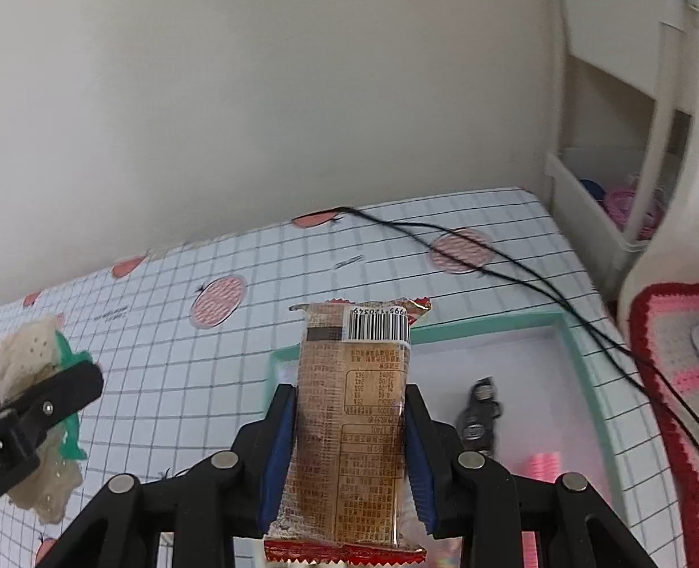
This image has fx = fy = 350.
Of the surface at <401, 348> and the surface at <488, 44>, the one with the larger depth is the surface at <488, 44>.
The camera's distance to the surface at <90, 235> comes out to 0.496 meters.
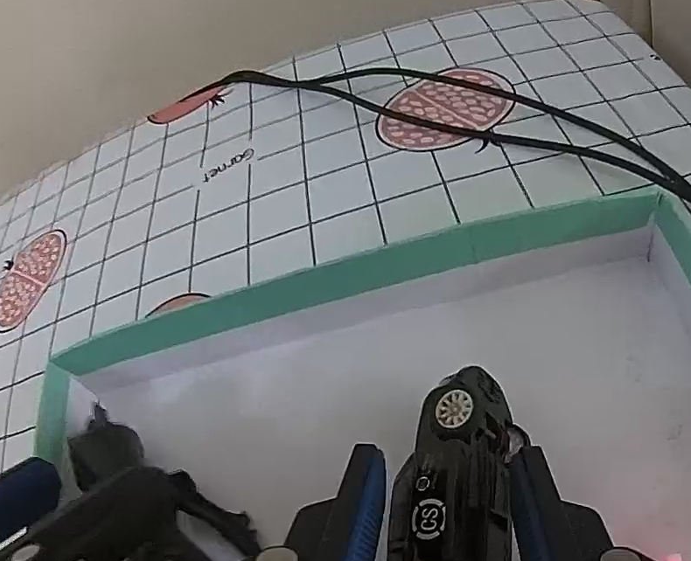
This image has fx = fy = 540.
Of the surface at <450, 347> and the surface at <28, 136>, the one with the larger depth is the surface at <28, 136>.
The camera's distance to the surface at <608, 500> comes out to 0.124 meters.
